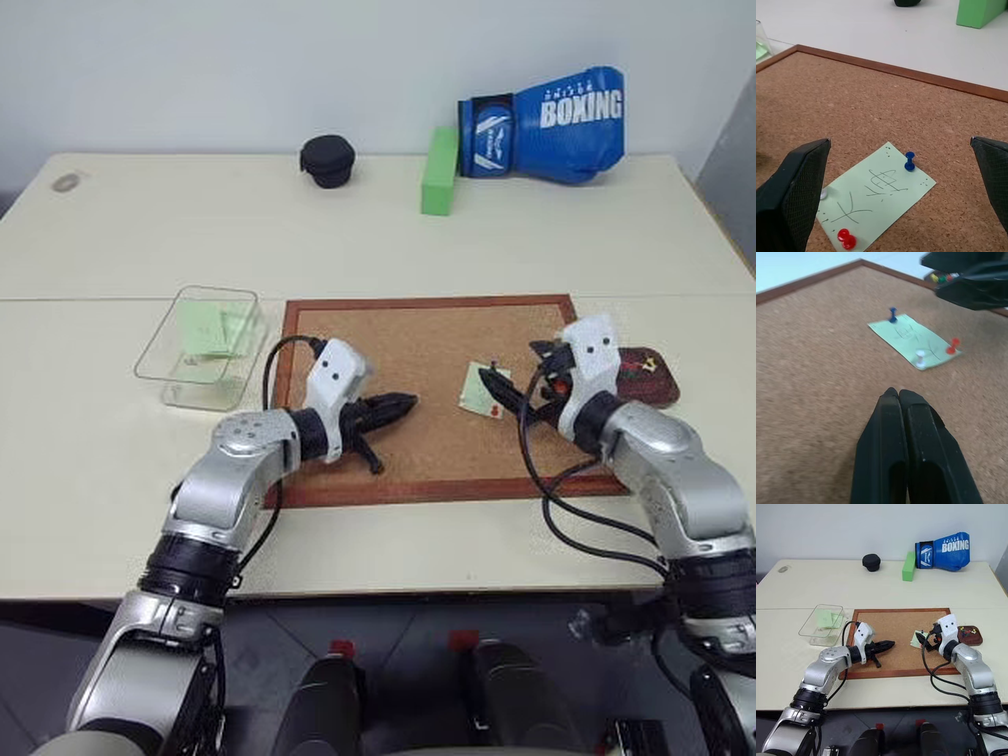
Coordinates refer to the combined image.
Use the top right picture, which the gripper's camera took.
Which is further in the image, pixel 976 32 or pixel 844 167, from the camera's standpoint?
pixel 976 32

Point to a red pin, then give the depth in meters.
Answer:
[846, 238], 0.116 meters

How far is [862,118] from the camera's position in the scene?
0.196 meters

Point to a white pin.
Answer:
(824, 194)

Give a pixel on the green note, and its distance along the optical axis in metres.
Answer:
(872, 197), 0.138 metres

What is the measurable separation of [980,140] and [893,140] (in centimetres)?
8.9

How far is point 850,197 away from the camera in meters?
0.138

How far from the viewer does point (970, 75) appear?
25.6 cm

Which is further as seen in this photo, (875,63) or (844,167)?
(875,63)

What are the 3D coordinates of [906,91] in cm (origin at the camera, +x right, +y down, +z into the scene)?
(2.6, -3.7, 22.5)

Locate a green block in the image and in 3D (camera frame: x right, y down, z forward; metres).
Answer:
(980, 11), at (0.165, -0.193, 0.346)

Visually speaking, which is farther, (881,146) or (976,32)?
(976,32)

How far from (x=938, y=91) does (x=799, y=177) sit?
0.185 m

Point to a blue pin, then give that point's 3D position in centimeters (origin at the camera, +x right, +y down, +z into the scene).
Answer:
(910, 160), at (2.0, 2.5, 14.7)

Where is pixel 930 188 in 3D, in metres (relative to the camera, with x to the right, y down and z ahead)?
(0.032, 0.042, 0.140)

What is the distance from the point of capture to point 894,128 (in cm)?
18.4

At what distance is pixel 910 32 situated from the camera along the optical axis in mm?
371

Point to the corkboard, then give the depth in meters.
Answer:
(819, 104), 0.216 meters

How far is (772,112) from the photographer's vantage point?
21.2 cm

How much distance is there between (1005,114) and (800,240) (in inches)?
7.56

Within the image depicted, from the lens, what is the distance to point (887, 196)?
0.452 feet

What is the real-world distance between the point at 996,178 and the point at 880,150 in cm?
9.8

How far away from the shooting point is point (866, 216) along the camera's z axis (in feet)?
0.422
